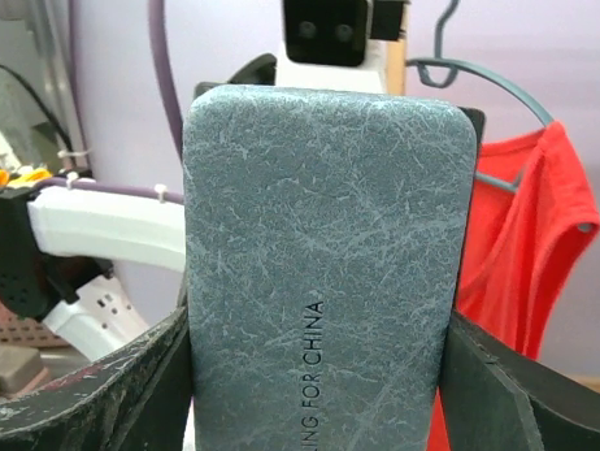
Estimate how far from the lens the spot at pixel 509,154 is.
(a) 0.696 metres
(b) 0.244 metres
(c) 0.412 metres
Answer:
(c)
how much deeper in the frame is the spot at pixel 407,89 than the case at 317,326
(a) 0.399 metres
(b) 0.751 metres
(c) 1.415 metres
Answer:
(a)
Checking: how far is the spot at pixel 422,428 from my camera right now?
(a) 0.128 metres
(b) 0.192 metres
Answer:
(a)
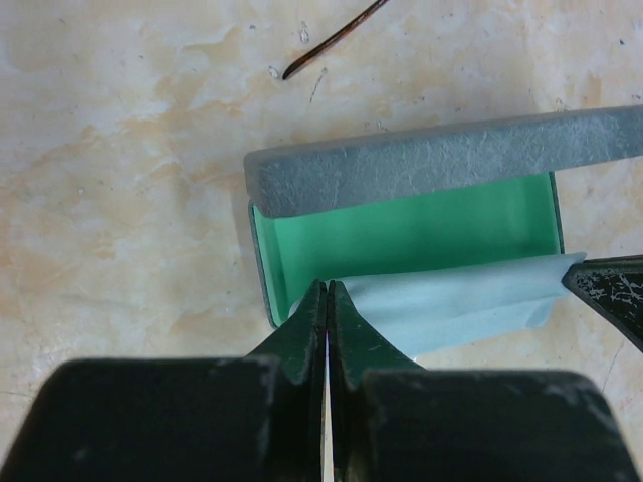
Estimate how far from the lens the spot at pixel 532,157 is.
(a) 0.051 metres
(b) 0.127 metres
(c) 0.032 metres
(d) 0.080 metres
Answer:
(b)
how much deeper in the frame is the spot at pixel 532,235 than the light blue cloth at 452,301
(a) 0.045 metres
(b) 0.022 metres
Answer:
(a)
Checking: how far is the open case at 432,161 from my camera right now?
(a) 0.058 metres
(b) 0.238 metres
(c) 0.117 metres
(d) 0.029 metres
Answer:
(c)
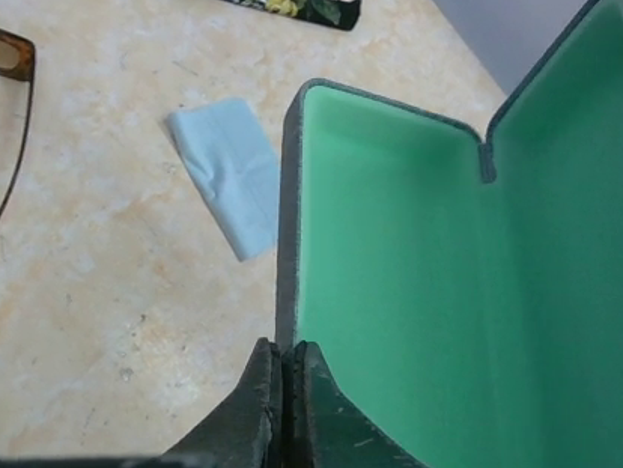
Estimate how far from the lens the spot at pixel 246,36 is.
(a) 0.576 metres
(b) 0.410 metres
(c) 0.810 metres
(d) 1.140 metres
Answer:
(a)
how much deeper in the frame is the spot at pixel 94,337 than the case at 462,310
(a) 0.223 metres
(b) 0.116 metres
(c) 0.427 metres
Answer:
(a)
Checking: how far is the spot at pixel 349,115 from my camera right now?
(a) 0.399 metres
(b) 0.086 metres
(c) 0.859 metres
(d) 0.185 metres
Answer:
(d)
